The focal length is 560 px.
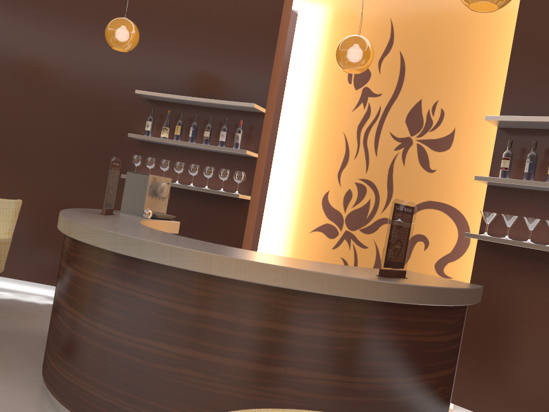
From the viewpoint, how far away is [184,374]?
271 centimetres

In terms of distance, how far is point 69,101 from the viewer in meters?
6.03

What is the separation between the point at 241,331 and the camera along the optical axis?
267cm

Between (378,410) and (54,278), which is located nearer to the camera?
(378,410)

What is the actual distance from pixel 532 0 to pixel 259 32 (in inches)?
98.1

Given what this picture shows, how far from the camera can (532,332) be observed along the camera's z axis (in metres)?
3.98

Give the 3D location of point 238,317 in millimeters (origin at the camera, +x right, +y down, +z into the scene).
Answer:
(-169, 532, 2674)

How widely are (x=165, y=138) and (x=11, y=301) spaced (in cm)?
220

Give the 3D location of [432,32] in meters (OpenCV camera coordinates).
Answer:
(1.53, -1.68, 5.48)

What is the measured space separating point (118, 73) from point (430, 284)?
170 inches

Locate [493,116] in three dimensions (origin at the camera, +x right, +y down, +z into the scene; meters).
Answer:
(1.59, -0.65, 4.09)

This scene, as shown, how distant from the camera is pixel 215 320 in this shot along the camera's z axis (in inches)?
106

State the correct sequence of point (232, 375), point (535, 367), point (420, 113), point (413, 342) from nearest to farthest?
point (232, 375), point (413, 342), point (535, 367), point (420, 113)

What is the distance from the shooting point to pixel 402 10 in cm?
568

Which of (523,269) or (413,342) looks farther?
(523,269)

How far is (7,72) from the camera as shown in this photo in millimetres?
6025

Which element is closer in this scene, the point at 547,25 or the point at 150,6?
the point at 547,25

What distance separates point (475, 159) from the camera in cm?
514

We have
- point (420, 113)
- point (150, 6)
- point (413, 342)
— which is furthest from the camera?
point (150, 6)

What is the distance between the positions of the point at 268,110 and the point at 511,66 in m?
2.27

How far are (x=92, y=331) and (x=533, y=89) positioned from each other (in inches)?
136

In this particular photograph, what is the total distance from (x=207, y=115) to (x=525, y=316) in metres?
3.48

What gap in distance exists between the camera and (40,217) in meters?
6.04
